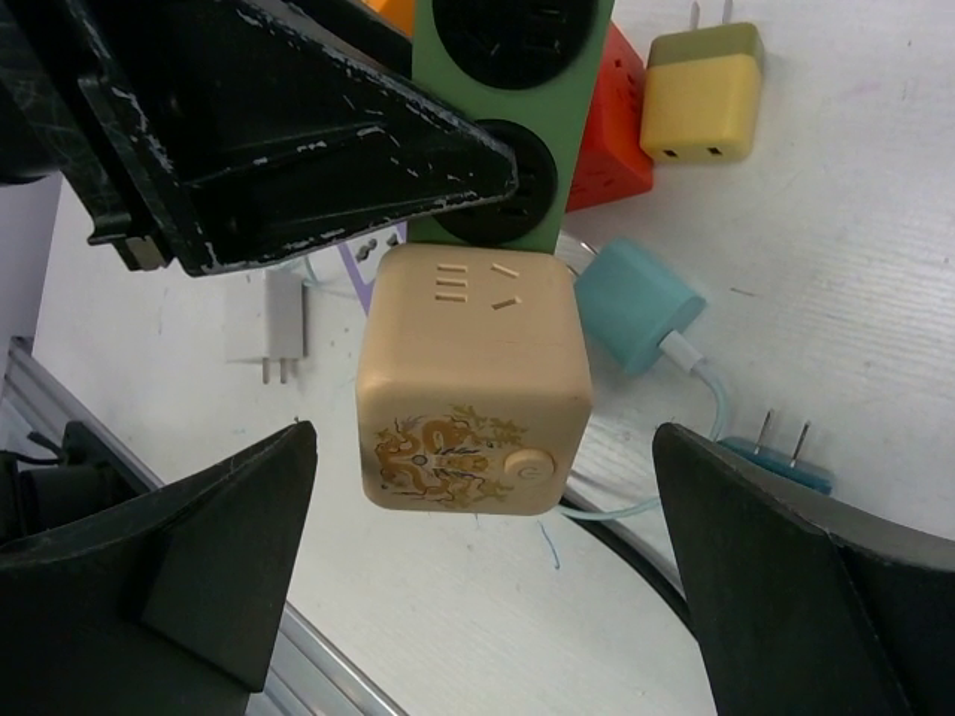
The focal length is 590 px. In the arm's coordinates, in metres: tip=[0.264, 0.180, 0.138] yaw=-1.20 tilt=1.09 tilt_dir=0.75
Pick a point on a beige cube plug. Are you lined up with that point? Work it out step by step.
Beige cube plug: pixel (472, 388)
Spot straight below the gripper: (484, 437)
Offset right in the picture ≈ 0.010 m (measured in the arm's xy plane; from this camera angle, the point appears left of the landing spot)
Offset up in the picture ≈ 0.012 m
Picture right, in the arm's axes = (cos(yaw), sin(yaw)) = (cos(-1.20), sin(-1.20)) = (0.362, -0.932)
Picture up, in the arm's axes = (-sin(yaw), cos(yaw)) = (0.932, 0.362)
Move = offset right × picture right + offset up × picture up = 0.010 × (0.362, -0.932) + 0.012 × (0.932, 0.362) = (0.015, -0.005) m
New position = tip + move = (0.264, 0.180) + (0.015, -0.005) = (0.279, 0.175) m
Distance to move = √(0.015² + (-0.005)²) = 0.016 m
Lined up (within 0.02 m)? 0.016 < 0.02, so yes
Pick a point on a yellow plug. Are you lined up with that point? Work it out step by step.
Yellow plug: pixel (705, 73)
Spot straight below the gripper: (484, 437)
Offset right in the picture ≈ 0.034 m
Offset up in the picture ≈ 0.136 m
Picture right, in the arm's axes = (cos(yaw), sin(yaw)) = (cos(-1.20), sin(-1.20)) = (0.362, -0.932)
Picture up, in the arm's axes = (-sin(yaw), cos(yaw)) = (0.932, 0.362)
Move = offset right × picture right + offset up × picture up = 0.034 × (0.362, -0.932) + 0.136 × (0.932, 0.362) = (0.139, 0.018) m
New position = tip + move = (0.264, 0.180) + (0.139, 0.018) = (0.403, 0.198) m
Distance to move = √(0.139² + 0.018²) = 0.140 m
Lined up (within 0.02 m)? 0.140 ≥ 0.02, so no
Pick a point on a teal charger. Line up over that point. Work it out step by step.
Teal charger: pixel (631, 299)
Spot straight below the gripper: (484, 437)
Offset right in the picture ≈ 0.001 m
Offset up in the picture ≈ 0.053 m
Picture right, in the arm's axes = (cos(yaw), sin(yaw)) = (cos(-1.20), sin(-1.20)) = (0.362, -0.932)
Picture up, in the arm's axes = (-sin(yaw), cos(yaw)) = (0.932, 0.362)
Move = offset right × picture right + offset up × picture up = 0.001 × (0.362, -0.932) + 0.053 × (0.932, 0.362) = (0.050, 0.018) m
New position = tip + move = (0.264, 0.180) + (0.050, 0.018) = (0.314, 0.198) m
Distance to move = √(0.050² + 0.018²) = 0.053 m
Lined up already (within 0.02 m)? 0.053 ≥ 0.02, so no
